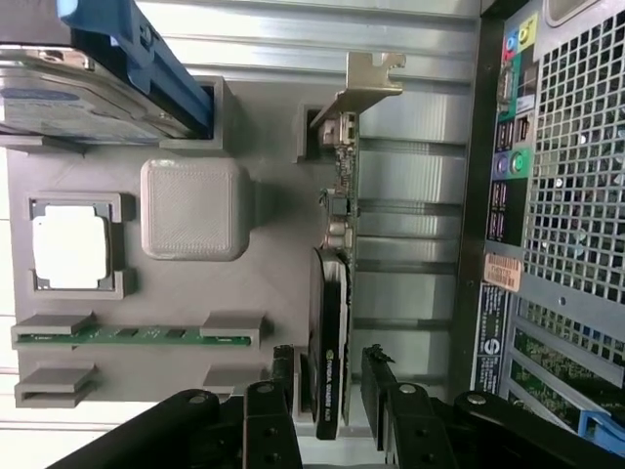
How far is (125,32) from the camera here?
0.098 m

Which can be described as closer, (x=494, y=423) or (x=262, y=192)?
(x=494, y=423)

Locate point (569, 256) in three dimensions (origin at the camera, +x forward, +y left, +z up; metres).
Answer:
(0.168, -0.114, -0.008)

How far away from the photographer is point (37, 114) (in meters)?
0.154

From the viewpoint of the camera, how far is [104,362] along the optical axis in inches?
9.87

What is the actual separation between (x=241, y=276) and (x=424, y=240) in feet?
0.403

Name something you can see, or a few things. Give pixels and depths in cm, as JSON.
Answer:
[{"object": "computer case", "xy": [577, 147], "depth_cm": 16.6}, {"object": "gpu", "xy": [337, 265], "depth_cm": 17.7}]

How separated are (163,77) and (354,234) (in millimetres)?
102

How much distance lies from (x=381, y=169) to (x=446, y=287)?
9.1cm

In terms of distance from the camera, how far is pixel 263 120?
0.240m

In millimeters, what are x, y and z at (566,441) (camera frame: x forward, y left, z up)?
(80, -54, -42)

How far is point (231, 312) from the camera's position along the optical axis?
0.828ft

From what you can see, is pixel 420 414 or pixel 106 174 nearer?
pixel 420 414

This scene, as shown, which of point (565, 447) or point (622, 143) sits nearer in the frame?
point (565, 447)

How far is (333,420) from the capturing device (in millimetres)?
183

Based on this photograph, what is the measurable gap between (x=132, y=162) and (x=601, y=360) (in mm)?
261

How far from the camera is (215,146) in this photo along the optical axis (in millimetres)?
201

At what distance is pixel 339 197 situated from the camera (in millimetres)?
179
